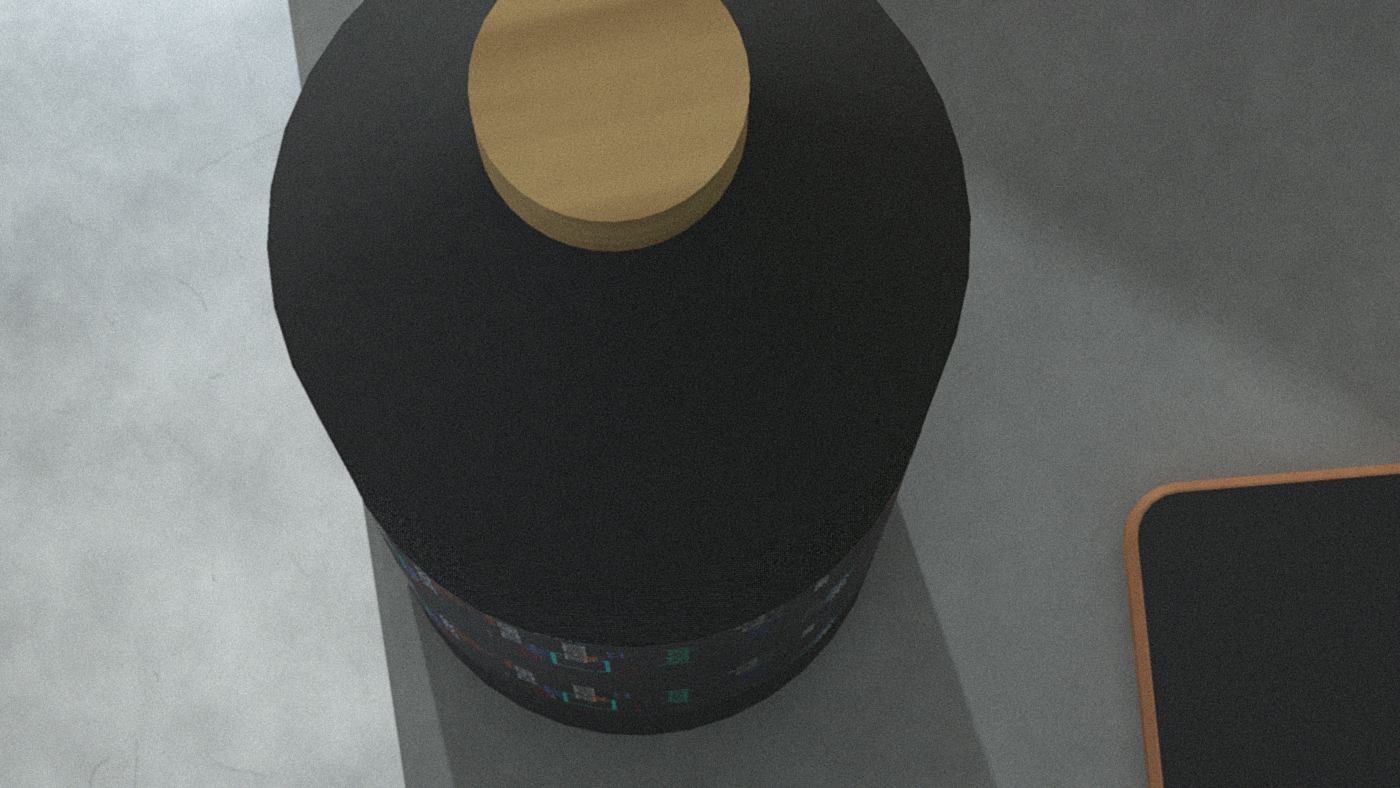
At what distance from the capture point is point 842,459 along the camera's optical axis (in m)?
0.509

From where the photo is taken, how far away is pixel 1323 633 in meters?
0.738

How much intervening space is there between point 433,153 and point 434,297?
0.018 meters

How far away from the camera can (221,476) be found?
59.34 inches

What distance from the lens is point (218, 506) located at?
4.939ft

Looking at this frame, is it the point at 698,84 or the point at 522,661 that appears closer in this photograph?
the point at 698,84

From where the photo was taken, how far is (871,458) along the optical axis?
51.3 centimetres

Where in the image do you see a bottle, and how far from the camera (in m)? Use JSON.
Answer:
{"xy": [623, 326], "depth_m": 0.473}

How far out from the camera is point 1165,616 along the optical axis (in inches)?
29.06

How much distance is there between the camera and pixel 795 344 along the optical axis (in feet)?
1.604

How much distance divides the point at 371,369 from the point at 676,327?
46 mm

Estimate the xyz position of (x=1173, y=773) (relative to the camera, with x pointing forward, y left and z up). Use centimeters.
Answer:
(73.4, -8.3, -6.7)

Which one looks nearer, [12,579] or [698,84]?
[698,84]

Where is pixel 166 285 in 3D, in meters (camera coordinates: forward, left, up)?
(1.519, 0.195, 0.040)

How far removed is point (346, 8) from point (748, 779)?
15.9 centimetres

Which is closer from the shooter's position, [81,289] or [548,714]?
[548,714]

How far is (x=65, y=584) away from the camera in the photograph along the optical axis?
150.1cm

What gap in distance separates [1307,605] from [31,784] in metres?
0.833
